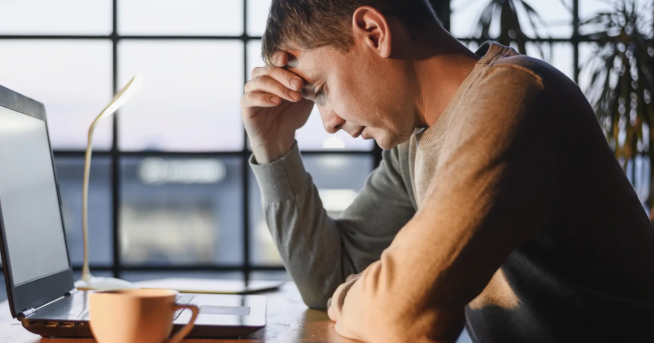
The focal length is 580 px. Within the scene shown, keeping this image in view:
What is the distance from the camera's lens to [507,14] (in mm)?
1937

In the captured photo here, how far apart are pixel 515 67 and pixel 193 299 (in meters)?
0.75

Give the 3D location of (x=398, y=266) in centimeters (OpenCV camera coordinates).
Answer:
(9, 13, 77)

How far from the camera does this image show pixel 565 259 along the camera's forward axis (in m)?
0.98

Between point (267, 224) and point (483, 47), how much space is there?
2.05 ft

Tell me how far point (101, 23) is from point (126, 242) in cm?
83

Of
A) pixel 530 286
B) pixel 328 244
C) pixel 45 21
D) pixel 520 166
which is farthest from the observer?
pixel 45 21

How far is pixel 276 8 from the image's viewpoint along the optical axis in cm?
114

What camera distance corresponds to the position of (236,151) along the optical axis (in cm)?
219

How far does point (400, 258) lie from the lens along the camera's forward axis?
78 cm

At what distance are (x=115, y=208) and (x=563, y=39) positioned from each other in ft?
6.01

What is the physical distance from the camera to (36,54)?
2151mm

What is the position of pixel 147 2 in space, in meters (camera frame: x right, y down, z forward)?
(-0.67, -0.64, 2.16)

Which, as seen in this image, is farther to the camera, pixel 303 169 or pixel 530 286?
pixel 303 169

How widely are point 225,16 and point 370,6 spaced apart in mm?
1255

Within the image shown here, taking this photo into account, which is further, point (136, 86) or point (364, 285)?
point (136, 86)

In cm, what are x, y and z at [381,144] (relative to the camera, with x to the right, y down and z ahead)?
(11, -6, 123)

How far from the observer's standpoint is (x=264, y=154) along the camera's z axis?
4.44 feet

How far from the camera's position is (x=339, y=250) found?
1379mm

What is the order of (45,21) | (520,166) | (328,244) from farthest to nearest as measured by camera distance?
(45,21) → (328,244) → (520,166)

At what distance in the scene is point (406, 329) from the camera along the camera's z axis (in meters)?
0.76

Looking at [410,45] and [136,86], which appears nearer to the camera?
[410,45]

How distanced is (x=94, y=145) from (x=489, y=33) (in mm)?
1488
